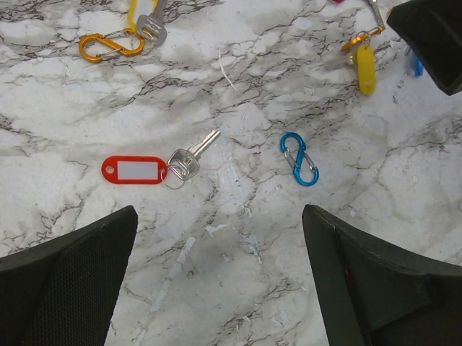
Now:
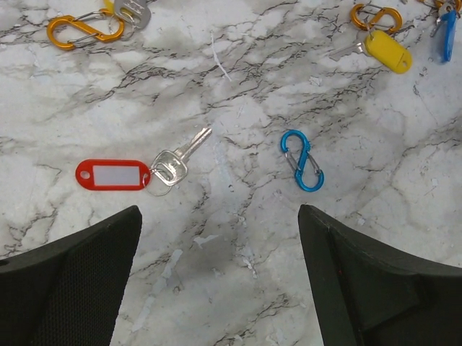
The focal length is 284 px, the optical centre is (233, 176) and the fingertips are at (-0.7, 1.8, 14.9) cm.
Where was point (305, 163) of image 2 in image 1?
[301, 161]
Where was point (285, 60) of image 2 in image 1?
[282, 73]
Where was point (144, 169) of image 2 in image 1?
[162, 165]
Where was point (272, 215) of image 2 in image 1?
[274, 206]
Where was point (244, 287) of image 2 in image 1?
[251, 272]
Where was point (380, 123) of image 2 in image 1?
[365, 127]
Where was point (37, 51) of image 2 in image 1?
[69, 63]
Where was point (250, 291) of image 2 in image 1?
[256, 276]
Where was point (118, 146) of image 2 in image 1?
[138, 145]
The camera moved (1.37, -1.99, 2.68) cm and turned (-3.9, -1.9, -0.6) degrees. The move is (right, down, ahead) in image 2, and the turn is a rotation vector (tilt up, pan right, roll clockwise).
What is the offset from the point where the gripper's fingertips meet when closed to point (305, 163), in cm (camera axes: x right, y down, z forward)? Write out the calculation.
Match in image 1: (301, 161)
Lens distortion: small
With the camera's turn undone = (301, 161) rotated by (3.9, 1.9, 0.6) degrees = (312, 142)
Disparity in y = 142 − 163 = -21 px
Pixels from centre = 142 − 176 = -34 px
Depth = (focal length × move down − pixels from centre × move ahead) / disparity = (284 × (-1.99) − (-34) × 2.68) / (-21) = (-565.16 − (-91.12)) / (-21) = -474.04 / (-21) = 22.6 cm
Right of the camera = (x − centre x) × depth / focal length = (305 − 233) × 22.6 / 284 = 5.7 cm
Down from the camera = (y − centre y) × depth / focal length = (163 − 176) × 22.6 / 284 = -1.0 cm
Offset = (right, down, depth) − fingertips = (5.7, -1.0, 22.6) − (-0.7, 1.8, 14.9) = (6.4, -2.8, 7.7) cm
Would the fingertips close on that exact spot? no
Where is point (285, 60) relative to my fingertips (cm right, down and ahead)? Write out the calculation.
Match in image 1: (282, 73)
Lens distortion: small
With the camera's turn undone = (282, 73) rotated by (3.9, 1.9, 0.6) degrees = (294, 50)
Disparity in y = 50 − 60 = -10 px
Pixels from centre = 50 − 176 = -126 px
Depth = (focal length × move down − pixels from centre × move ahead) / disparity = (284 × (-1.99) − (-126) × 2.68) / (-10) = (-565.16 − (-337.68)) / (-10) = -227.48 / (-10) = 22.7 cm
Right of the camera = (x − centre x) × depth / focal length = (285 − 233) × 22.7 / 284 = 4.2 cm
Down from the camera = (y − centre y) × depth / focal length = (60 − 176) × 22.7 / 284 = -9.3 cm
Offset = (right, down, depth) − fingertips = (4.2, -9.3, 22.7) − (-0.7, 1.8, 14.9) = (4.9, -11.1, 7.8) cm
Would the fingertips close on that exact spot? no
